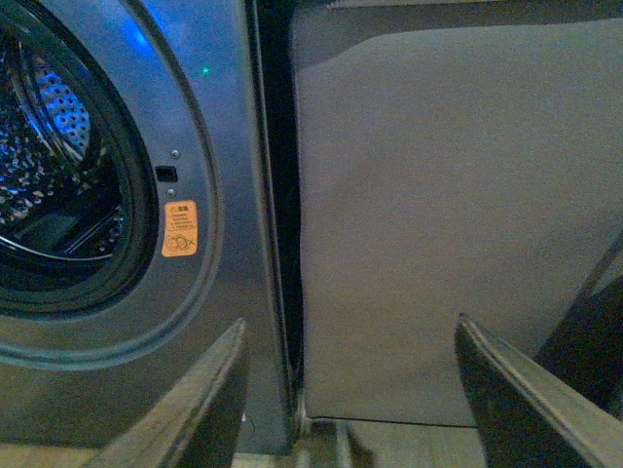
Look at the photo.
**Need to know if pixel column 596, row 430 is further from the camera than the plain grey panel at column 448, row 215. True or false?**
False

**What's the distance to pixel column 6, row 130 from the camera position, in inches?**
About 30.2 inches

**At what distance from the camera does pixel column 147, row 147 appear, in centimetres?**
About 34.1 centimetres

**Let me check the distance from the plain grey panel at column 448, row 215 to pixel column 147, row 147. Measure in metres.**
About 0.281 metres

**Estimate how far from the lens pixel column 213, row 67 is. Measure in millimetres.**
About 298 millimetres

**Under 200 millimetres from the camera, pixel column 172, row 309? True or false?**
False

